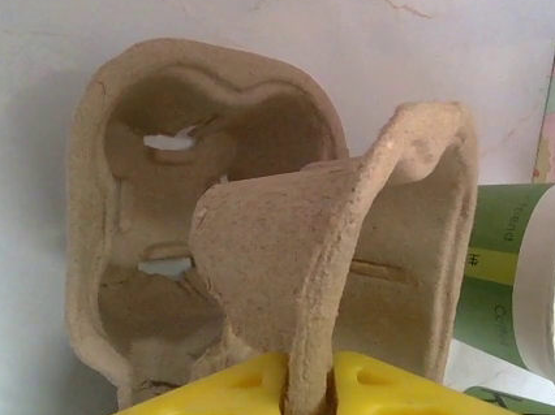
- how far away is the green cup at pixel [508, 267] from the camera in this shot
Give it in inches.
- 7.3 in from the camera.
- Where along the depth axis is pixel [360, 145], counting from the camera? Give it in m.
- That's 0.262 m.
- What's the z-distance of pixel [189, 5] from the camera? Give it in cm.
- Depth: 19.5 cm.
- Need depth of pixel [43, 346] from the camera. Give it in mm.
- Pixel [43, 346] sits about 174 mm away.
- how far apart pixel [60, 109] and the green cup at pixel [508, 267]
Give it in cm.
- approx 16.7 cm
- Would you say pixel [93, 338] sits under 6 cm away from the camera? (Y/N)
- N.
